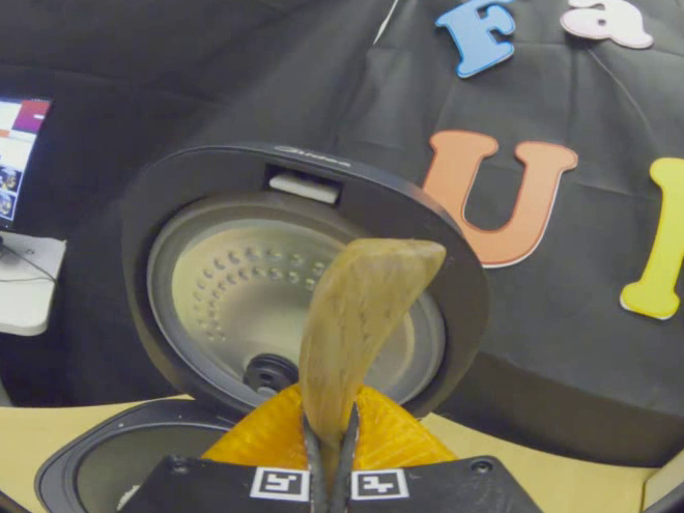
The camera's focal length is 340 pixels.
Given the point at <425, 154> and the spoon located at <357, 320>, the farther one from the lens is the point at <425, 154>.
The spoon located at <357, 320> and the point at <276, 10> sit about 100.9 centimeters from each other.
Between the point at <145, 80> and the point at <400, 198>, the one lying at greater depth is the point at <145, 80>.
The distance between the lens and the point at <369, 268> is 9.2 centimeters.
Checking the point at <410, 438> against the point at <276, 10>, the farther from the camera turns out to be the point at <276, 10>.
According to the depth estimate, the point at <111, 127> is 78.6 centimeters from the camera.
